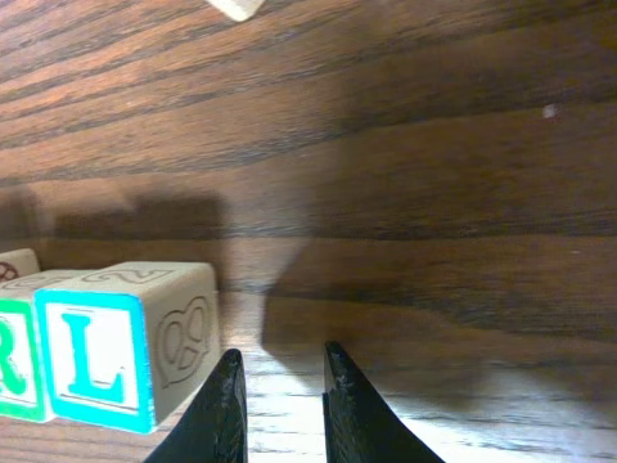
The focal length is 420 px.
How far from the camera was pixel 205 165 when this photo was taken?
10.5cm

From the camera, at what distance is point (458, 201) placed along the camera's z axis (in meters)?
0.090

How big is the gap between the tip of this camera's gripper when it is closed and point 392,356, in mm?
29

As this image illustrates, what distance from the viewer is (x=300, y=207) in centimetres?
9.9

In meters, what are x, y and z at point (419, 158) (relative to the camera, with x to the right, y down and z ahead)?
(0.023, -0.015, 0.090)

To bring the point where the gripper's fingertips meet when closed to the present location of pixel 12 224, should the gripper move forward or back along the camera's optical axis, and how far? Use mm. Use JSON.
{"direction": "forward", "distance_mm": 32}

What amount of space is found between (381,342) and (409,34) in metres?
0.067

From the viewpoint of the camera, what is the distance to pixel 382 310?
0.318 ft

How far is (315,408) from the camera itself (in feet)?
0.344

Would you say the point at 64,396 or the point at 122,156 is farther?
the point at 122,156

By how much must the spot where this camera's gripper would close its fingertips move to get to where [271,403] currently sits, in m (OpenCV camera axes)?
(-0.001, 0.010, 0.014)

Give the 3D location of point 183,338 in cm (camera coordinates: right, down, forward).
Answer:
(-2.9, 2.4, 9.3)

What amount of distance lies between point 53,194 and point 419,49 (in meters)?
0.109

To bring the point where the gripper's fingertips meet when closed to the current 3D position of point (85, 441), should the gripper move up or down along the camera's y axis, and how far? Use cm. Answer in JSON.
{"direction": "down", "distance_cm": 3.5}

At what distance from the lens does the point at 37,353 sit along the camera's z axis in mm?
89

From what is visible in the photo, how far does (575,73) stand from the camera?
81mm

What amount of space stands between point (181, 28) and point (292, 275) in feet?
0.221

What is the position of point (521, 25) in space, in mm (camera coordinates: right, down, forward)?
(40, -39, 82)

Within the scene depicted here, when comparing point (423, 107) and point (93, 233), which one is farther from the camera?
point (93, 233)

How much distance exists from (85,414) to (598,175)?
115 millimetres

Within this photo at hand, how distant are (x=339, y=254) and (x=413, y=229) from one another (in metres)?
0.017

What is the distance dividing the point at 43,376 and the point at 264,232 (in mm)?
61

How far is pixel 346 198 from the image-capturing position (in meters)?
0.096

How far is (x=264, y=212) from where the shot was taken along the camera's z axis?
10.2 cm

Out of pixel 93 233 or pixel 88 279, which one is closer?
pixel 88 279
